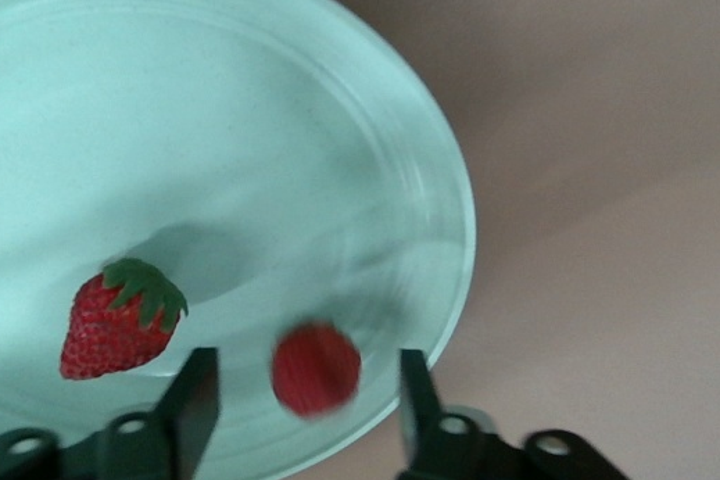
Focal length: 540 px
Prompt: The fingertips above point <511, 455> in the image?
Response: yes

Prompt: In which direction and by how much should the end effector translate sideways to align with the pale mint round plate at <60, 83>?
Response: 6.6 cm left

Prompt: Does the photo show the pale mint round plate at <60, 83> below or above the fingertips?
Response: above

